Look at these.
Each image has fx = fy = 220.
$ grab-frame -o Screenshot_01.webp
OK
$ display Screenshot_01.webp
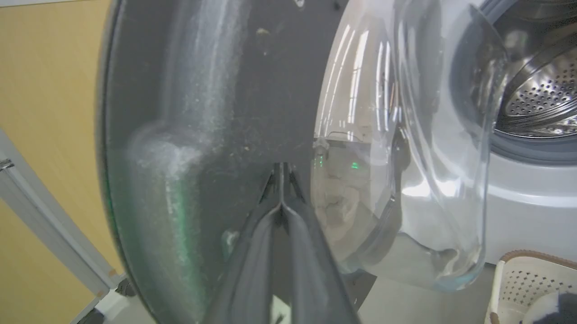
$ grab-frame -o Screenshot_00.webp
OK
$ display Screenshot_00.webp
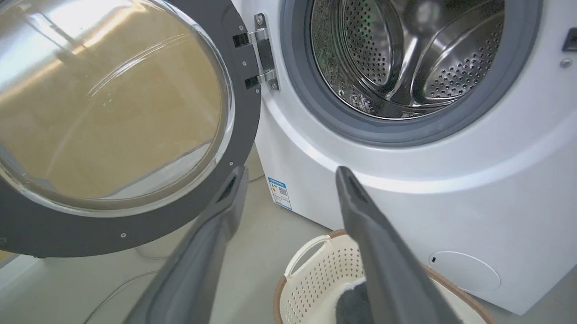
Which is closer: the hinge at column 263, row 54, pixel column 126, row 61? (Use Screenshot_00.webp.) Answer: pixel column 126, row 61
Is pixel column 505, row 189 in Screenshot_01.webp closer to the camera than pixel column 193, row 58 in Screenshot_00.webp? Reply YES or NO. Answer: NO
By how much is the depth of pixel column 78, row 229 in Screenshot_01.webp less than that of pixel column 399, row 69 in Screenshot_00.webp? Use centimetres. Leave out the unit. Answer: 19
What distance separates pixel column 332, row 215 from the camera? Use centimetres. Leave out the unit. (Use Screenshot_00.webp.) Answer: 56
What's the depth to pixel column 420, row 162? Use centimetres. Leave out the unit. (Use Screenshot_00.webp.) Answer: 36
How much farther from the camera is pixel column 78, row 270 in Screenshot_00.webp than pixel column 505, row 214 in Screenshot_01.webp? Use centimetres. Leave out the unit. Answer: 23
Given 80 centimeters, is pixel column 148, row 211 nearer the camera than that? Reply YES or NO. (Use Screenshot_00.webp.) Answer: YES
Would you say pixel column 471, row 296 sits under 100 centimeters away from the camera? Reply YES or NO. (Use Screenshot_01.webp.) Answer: YES
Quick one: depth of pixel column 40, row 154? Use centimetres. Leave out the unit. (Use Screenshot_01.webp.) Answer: 40
